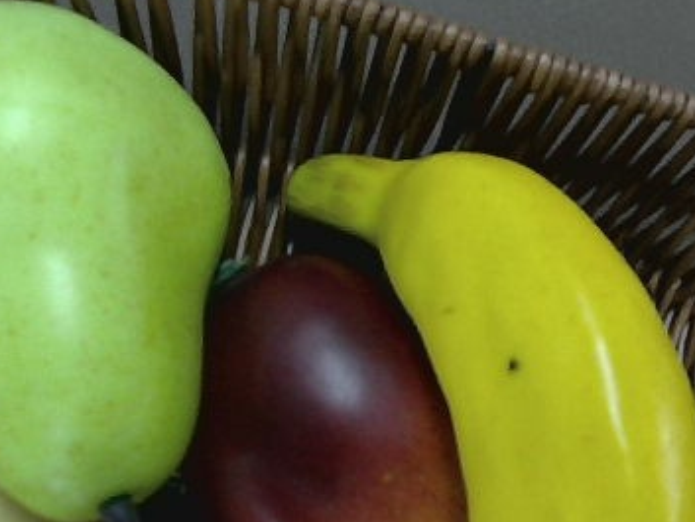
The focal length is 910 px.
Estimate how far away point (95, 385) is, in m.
0.137
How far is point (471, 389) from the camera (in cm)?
14.6
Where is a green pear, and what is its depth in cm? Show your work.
Position in the image: (28, 190)
Edge pixels: (25, 2), (25, 505)
Size in the image = 505 - 2 = 503 px
True size ~ 8.2 cm
Depth = focal length * true size / size in the image = 910 * 8.2 / 503 = 14.8 cm
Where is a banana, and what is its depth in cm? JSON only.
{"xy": [571, 400], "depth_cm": 13.5}
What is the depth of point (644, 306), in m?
0.147
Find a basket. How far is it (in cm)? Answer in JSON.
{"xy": [300, 67], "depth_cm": 19.1}
